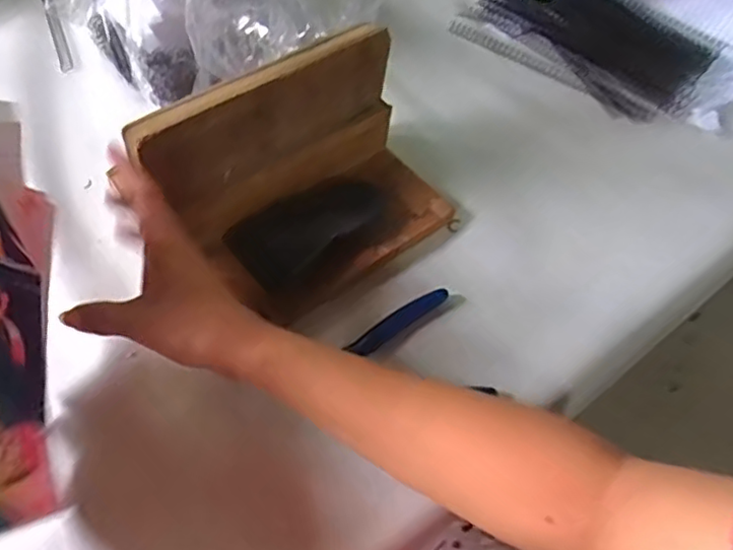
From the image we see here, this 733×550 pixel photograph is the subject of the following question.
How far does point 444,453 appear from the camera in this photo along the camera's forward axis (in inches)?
14.01

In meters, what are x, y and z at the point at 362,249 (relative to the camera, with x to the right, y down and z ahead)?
(-0.005, -0.021, 0.483)

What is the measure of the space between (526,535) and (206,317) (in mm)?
199

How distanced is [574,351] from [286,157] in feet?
0.812

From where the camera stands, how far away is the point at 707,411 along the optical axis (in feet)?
4.485

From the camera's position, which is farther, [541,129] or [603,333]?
[541,129]

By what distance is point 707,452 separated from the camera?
1.355 meters

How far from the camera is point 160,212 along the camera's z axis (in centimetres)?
36.1

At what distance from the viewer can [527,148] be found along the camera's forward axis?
0.581 m

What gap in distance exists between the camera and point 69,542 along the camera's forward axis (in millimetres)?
371

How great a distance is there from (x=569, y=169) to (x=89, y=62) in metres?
0.460

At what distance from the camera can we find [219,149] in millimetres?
430

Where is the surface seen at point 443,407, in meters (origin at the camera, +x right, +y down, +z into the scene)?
(0.037, 0.068, 0.357)

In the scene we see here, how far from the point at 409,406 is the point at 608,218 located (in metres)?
0.288

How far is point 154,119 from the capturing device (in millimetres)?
400

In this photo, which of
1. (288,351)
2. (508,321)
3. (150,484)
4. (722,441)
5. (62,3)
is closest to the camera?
(288,351)

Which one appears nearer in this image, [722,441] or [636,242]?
[636,242]

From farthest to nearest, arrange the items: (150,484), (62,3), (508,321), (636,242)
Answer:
1. (62,3)
2. (636,242)
3. (508,321)
4. (150,484)

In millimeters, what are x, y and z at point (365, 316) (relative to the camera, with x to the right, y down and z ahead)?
(-3, 28, 477)

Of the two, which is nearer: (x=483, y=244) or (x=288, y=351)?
(x=288, y=351)

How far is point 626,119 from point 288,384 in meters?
0.417

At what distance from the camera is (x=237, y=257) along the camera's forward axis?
1.554 ft

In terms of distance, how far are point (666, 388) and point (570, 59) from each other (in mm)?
913
